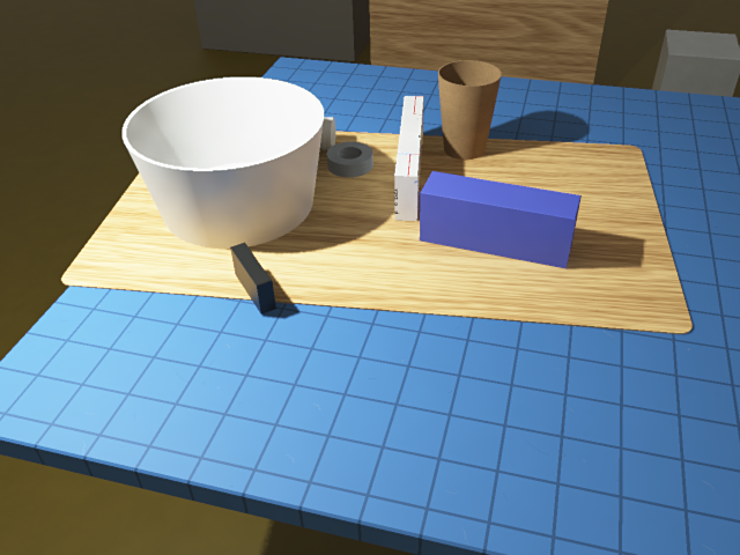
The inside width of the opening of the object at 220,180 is 22 centimetres.
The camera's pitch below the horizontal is 39 degrees.
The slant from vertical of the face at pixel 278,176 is 10 degrees.
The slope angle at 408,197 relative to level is 90 degrees.
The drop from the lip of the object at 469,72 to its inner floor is 10 centimetres.
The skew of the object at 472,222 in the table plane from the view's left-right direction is 20 degrees.
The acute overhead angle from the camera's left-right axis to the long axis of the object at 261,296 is 61 degrees.
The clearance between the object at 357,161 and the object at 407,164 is 4 centimetres.
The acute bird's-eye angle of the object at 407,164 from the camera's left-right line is 85 degrees.
